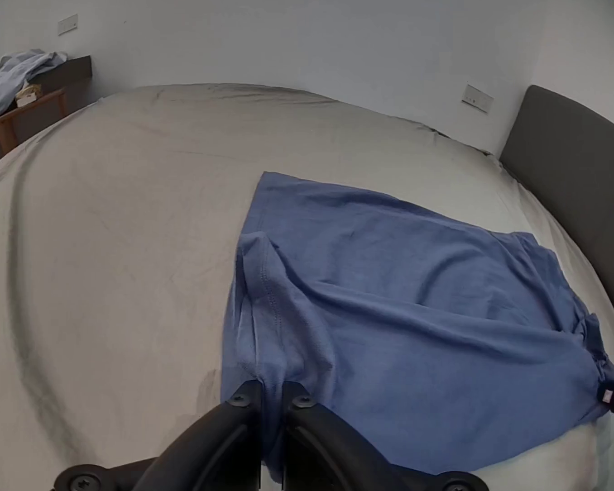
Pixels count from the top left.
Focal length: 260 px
What's the depth to the surface at <107, 122>? Give it in cm. 53.3
Please tell me the depth of the surface at <268, 135> as seen from the camera. Give it in cm. 53.1
What's the camera depth reading for the surface at <372, 244>? Give it in cm. 30.7
At what distance from the camera does the surface at <344, 133> appear? Give it in cm. 65.9
In three-dimensional space, how far apart are the surface at <372, 244> and the surface at <344, 133>? Give it in cm. 46.5
how far away is the surface at <268, 135> from the surface at <480, 285>
Give it in cm. 48.6
In this image, which is closer: the surface at <70, 302> or the surface at <480, 285>? surface at <70, 302>
From where this photo was taken, how far away is the surface at <414, 98>? Give it in cm. 105.2
